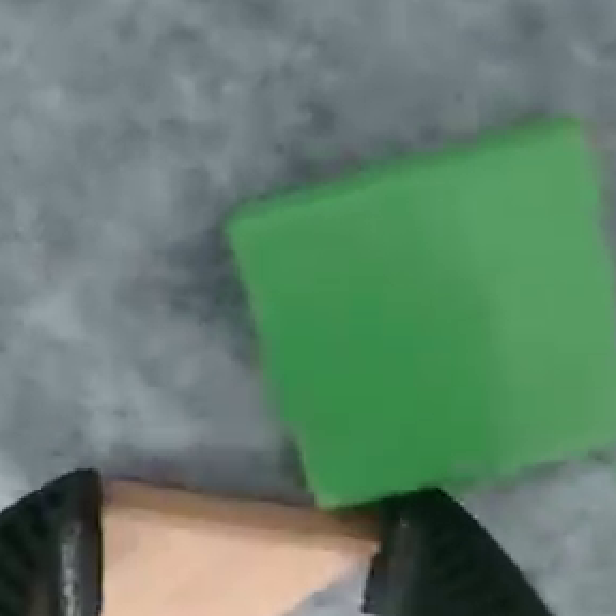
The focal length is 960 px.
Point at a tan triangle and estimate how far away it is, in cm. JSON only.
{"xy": [204, 572], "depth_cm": 11.3}
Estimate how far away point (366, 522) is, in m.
0.113
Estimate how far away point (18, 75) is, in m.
0.096
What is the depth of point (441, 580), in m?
0.102
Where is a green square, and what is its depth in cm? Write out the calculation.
Pixel: (430, 294)
Edges: (263, 368), (610, 274)
Size in pixels = sqrt((610 - 263)**2 + (368 - 274)**2) = 360 px
True size ~ 3.4 cm
Depth = focal length * true size / size in pixels = 960 * 3.4 / 360 = 9.1 cm
